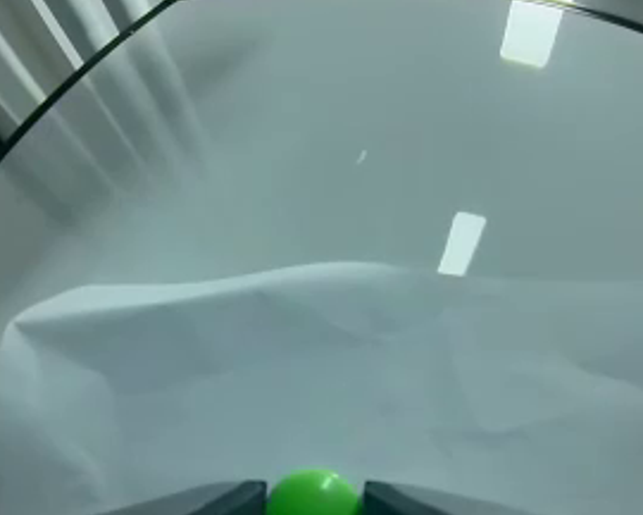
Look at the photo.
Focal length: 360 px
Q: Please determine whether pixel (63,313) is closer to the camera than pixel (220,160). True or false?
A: True
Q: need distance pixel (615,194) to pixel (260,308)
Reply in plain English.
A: They're about 0.173 meters apart.
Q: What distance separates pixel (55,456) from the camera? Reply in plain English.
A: Close to 0.109 meters.
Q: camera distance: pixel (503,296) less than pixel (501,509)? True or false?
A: False
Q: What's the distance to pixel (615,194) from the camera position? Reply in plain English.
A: Close to 0.148 meters.
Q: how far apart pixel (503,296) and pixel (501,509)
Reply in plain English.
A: Around 0.075 meters, point to point.
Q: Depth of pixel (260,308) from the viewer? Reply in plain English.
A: Maybe 0.129 meters.
